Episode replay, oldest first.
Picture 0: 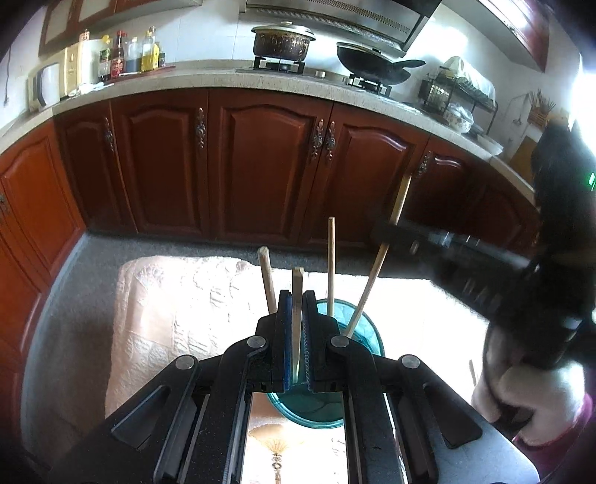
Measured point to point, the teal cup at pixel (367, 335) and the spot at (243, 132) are 71 cm apart.
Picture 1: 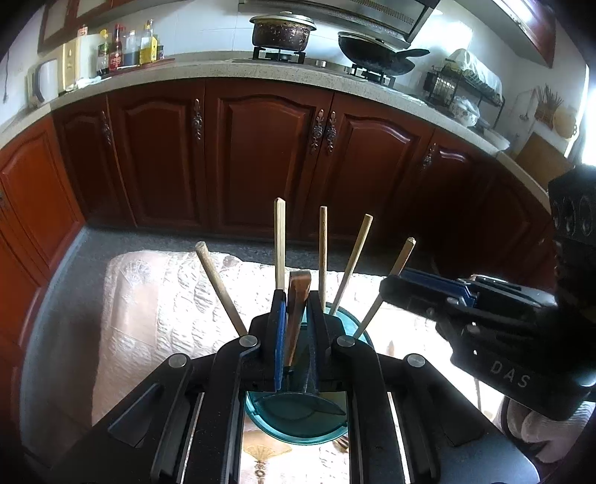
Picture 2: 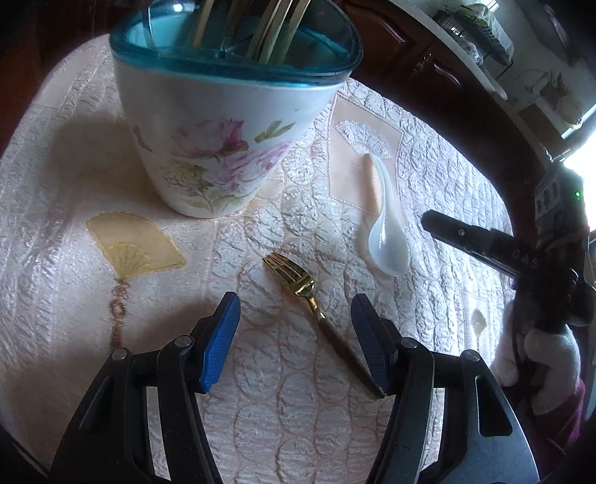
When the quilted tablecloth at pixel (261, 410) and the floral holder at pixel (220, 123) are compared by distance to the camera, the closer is the floral holder.
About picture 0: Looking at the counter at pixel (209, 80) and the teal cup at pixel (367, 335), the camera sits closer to the teal cup.
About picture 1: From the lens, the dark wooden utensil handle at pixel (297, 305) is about 12 cm away.
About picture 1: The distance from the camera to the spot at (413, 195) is 88 cm.
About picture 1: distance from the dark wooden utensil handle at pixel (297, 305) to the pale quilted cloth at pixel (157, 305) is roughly 24 cm
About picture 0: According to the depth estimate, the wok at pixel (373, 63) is 65 cm from the camera.
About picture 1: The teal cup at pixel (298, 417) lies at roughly 16 cm from the camera.
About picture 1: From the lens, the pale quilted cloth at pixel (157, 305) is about 26 cm away.
